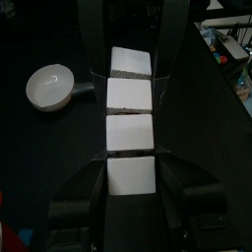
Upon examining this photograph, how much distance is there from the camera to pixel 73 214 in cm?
6.9

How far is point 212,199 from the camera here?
7.3cm

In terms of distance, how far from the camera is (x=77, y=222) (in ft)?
0.226

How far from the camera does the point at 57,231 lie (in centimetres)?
6.9

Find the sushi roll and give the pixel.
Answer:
(130, 123)
